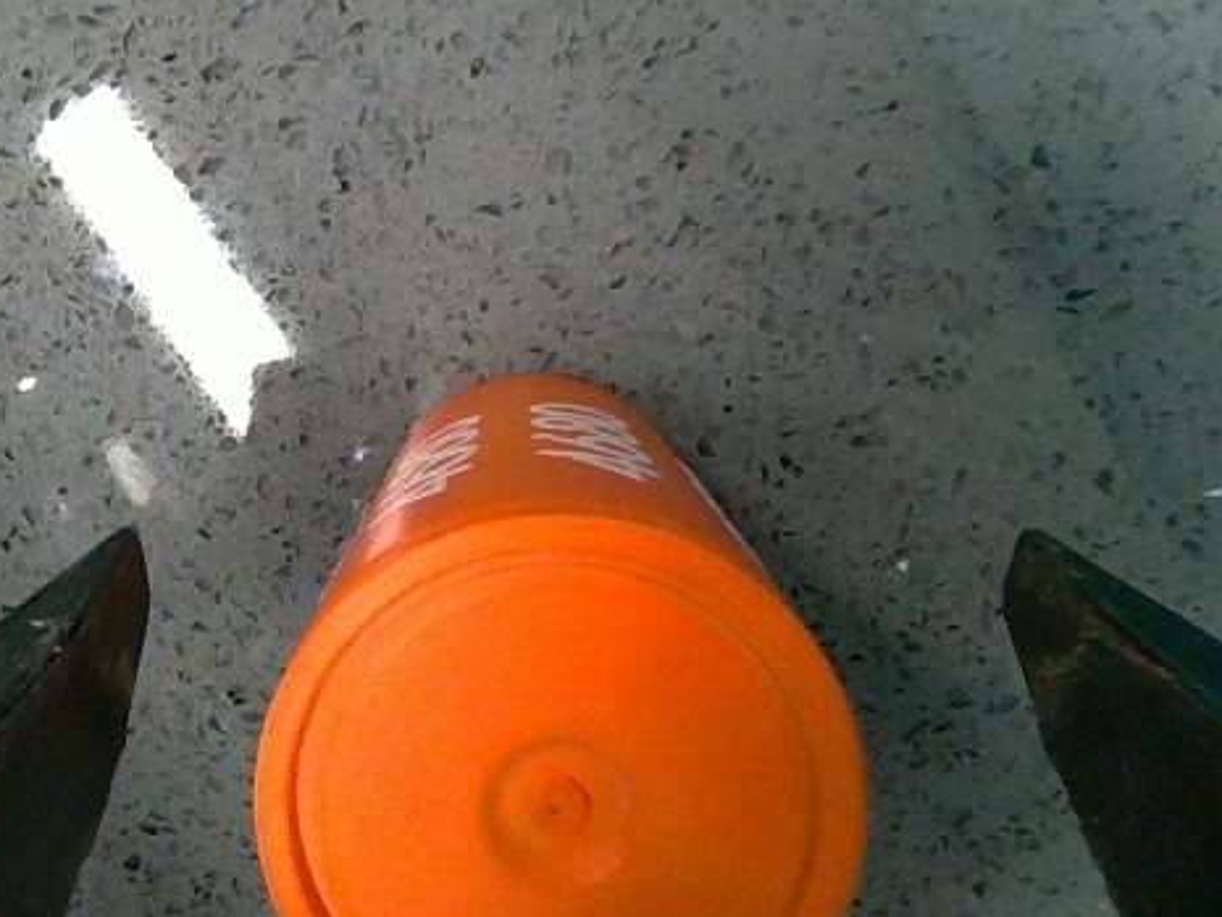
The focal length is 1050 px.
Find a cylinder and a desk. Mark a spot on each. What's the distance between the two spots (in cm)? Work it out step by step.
Cylinder: at (561, 729), depth ≈ 7.5 cm
Desk: at (681, 77), depth ≈ 15.1 cm
Offset in the image plane ≈ 6.9 cm
Depth offset = 15.1 - 7.5 = 7.6 cm
Total distance = √(offset in the image plane² + depth offset²) = √(6.9² + 7.6²) = 10.3 cm
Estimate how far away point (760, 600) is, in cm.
7.4
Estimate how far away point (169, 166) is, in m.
0.151
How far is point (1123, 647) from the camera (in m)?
0.083
